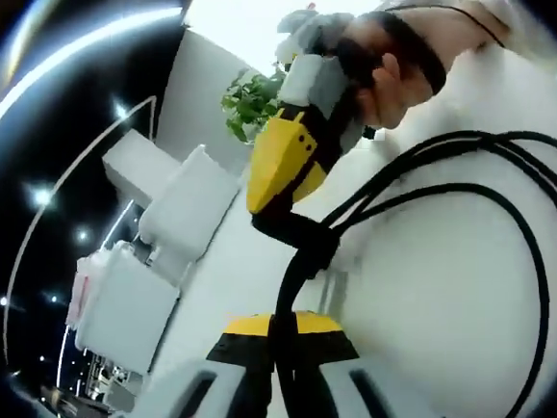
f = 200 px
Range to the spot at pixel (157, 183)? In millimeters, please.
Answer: ~2497 millimeters.
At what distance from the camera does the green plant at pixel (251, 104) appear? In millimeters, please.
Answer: ~736 millimeters.
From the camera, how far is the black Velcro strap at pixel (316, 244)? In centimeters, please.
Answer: ~12.0 centimeters.
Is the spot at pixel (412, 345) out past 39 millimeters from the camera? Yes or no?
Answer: Yes.
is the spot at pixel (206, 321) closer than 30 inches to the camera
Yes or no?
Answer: Yes.
